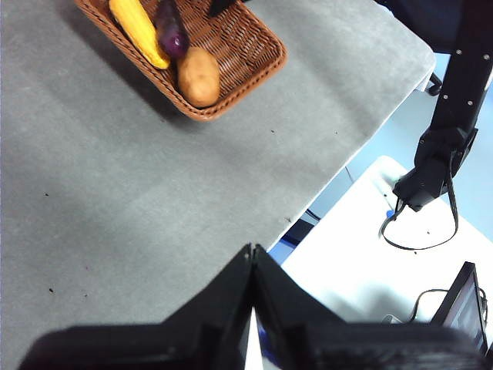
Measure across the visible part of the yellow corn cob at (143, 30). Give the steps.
Physical size: about 3.8 cm
Opposite edges: (130, 38), (153, 25)
Size in pixels = sqrt((153 - 130)^2 + (38 - 25)^2) = 26 px
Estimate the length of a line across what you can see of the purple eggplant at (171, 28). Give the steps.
Physical size: about 4.0 cm
Opposite edges: (157, 34), (183, 24)
Size in pixels = sqrt((183 - 157)^2 + (34 - 24)^2) = 28 px
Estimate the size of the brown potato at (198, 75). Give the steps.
Physical size: about 9.4 cm
Opposite edges: (197, 47), (200, 107)
Size in pixels = sqrt((200 - 197)^2 + (107 - 47)^2) = 60 px
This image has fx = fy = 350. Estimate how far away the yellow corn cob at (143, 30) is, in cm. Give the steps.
Depth = focal length * physical size / size in pixels = 350 * 3.8 / 26 = 51.2 cm
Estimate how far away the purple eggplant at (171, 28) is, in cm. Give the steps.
Depth = focal length * physical size / size in pixels = 350 * 4.0 / 28 = 50.0 cm
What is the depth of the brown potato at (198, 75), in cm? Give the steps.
Depth = focal length * physical size / size in pixels = 350 * 9.4 / 60 = 54.8 cm
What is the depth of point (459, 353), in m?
0.052
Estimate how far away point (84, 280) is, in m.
0.415
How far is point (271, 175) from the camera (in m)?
0.553
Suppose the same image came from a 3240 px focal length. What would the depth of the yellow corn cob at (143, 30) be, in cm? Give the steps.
Depth = focal length * physical size / size in pixels = 3240 * 3.8 / 26 = 473.5 cm
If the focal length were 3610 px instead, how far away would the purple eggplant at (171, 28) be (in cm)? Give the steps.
Depth = focal length * physical size / size in pixels = 3610 * 4.0 / 28 = 515.7 cm
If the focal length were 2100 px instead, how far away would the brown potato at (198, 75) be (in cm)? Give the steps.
Depth = focal length * physical size / size in pixels = 2100 * 9.4 / 60 = 329.0 cm
